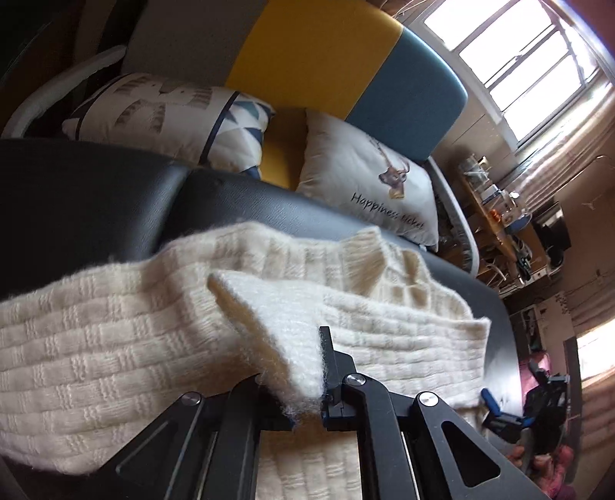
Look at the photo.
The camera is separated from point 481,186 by 91 centimetres.
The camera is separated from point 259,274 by 16 centimetres.
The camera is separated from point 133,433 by 8 centimetres.
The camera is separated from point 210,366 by 12 centimetres.
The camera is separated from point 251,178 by 24 centimetres.
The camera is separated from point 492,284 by 138 centimetres.
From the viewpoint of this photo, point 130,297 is 12 centimetres away.
